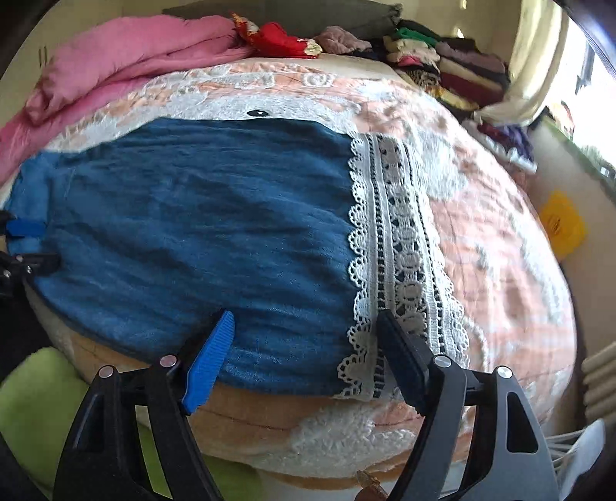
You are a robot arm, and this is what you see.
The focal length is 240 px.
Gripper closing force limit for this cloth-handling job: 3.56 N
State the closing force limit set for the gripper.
3.56 N

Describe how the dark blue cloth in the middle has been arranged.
laid out mostly flat

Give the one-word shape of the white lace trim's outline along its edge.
scalloped

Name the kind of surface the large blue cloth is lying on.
a bed with a patterned cover

Which is the more distant of the spot at pixel (503, 300) and the spot at pixel (285, 126)? Reply in plain English.
In this photo, of the spot at pixel (503, 300) and the spot at pixel (285, 126), the more distant one is the spot at pixel (285, 126).

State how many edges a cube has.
12 edges

Give the depth of the spot seen at (200, 224) relative to the camera. In millimeters, please. Reply in plain English.
Looking through the camera, the spot seen at (200, 224) is about 136 mm away.

